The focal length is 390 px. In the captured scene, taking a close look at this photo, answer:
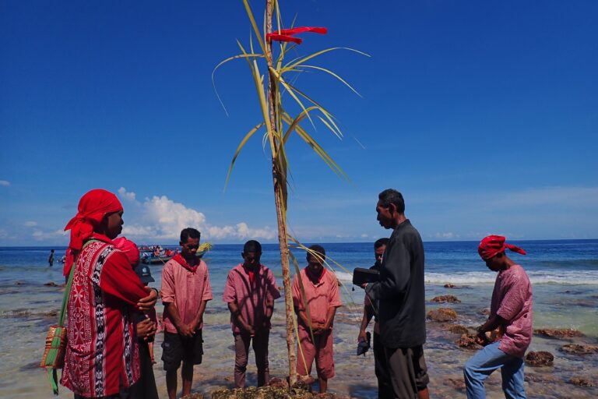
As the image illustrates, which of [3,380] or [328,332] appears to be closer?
[328,332]

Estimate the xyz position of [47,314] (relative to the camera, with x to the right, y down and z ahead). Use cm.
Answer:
(-668, 306, 1031)

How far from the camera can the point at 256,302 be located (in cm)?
407

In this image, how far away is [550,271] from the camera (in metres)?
24.4

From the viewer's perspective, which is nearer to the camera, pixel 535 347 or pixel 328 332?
pixel 328 332

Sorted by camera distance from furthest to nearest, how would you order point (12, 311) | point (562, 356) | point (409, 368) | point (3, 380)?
point (12, 311) → point (562, 356) → point (3, 380) → point (409, 368)

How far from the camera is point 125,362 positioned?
7.26 ft

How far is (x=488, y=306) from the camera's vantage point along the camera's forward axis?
1148 centimetres

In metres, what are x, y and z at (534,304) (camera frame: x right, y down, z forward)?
(7.19, 3.20, 11.84)

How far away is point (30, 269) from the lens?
1196 inches

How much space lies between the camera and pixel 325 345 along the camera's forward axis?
13.7 ft

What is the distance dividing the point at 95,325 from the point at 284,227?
3.78 feet

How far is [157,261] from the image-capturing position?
35.9 m

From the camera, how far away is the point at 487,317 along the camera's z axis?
961 cm

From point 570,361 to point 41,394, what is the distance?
7404mm

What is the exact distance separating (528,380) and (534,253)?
47.7 meters

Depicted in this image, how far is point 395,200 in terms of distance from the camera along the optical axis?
3.03 metres

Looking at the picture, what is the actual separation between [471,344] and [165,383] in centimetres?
521

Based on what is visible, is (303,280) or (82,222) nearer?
(82,222)

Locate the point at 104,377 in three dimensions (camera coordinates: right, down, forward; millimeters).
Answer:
(-1050, 961, 2094)

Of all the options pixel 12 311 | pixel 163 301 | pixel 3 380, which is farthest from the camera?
pixel 12 311

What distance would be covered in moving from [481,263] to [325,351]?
106 feet

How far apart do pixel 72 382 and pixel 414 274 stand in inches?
89.2
